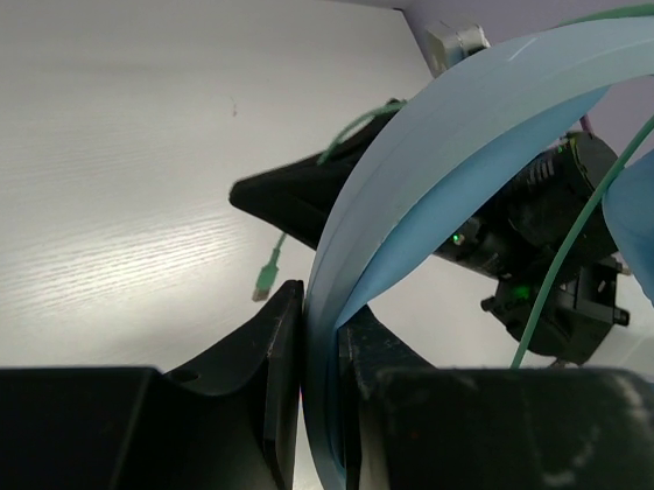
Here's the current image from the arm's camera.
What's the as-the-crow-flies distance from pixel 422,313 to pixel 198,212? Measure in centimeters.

I get 32.6 centimeters.

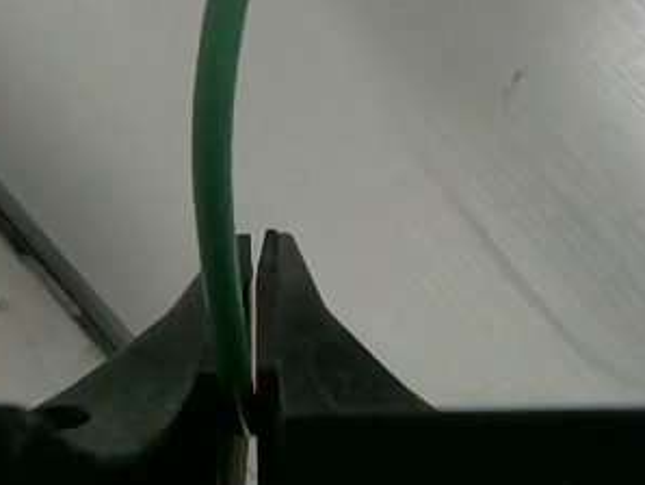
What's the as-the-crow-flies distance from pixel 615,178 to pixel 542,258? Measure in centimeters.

I get 4.2 centimeters.

